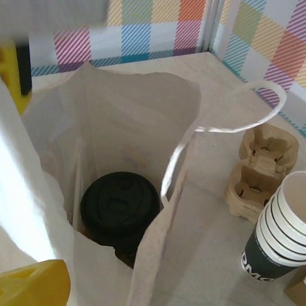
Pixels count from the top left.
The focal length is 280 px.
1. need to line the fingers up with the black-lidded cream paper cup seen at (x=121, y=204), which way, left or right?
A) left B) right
A
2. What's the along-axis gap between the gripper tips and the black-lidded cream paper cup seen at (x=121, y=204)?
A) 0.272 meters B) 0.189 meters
B
